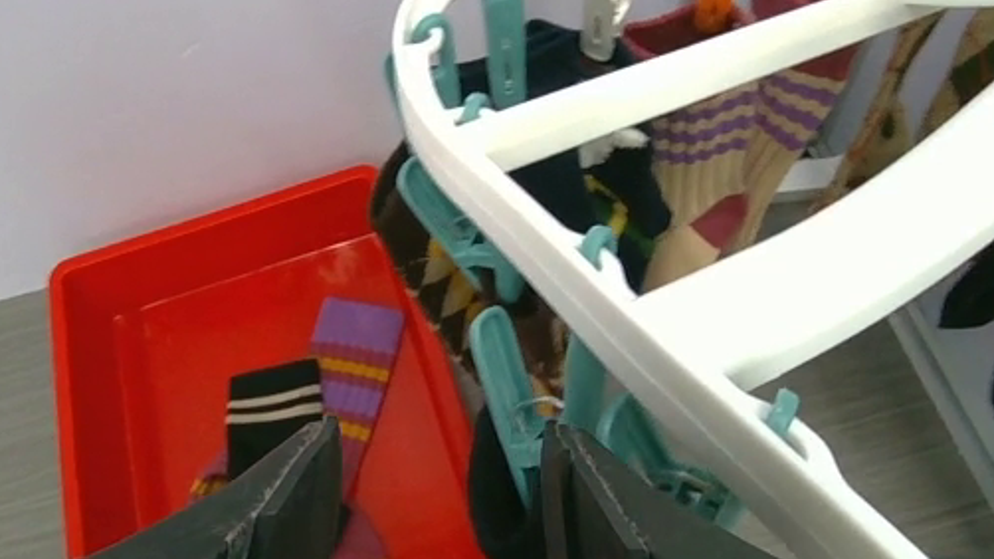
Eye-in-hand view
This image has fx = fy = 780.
Prompt: I want to know the distance between the gripper fingertips and the teal clip at (503, 383).
Response: 40 millimeters

